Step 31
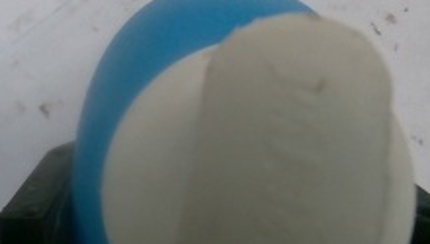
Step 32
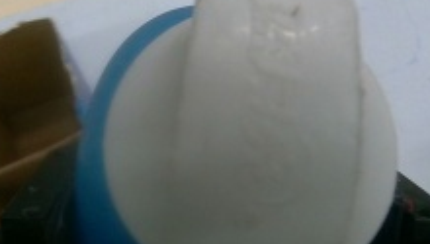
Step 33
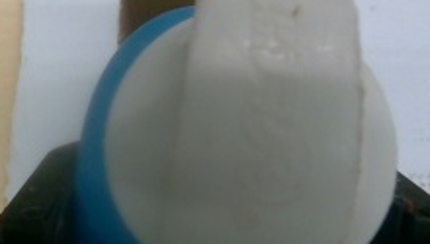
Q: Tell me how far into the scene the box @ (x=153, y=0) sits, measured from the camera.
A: About 29.7 cm from the camera.
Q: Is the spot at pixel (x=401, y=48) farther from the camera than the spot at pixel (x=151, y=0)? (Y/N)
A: Y
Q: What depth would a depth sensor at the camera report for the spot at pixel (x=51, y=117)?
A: Roughly 44.0 cm from the viewpoint.
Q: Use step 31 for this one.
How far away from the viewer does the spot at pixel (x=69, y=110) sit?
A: I'd say 22.5 cm.
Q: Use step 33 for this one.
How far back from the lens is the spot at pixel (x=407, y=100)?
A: It's 48.2 cm away.
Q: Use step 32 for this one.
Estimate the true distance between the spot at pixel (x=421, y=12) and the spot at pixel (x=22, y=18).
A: I'd say 47.2 cm.
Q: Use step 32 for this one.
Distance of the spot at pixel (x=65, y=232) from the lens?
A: The camera is 7.4 cm from the spot at pixel (x=65, y=232).
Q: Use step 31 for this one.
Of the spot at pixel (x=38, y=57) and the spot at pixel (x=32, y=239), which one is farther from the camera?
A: The spot at pixel (x=38, y=57), by depth.
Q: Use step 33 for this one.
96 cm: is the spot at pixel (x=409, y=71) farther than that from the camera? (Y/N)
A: N
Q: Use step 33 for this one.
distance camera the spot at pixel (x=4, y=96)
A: Looks like 44.9 cm.
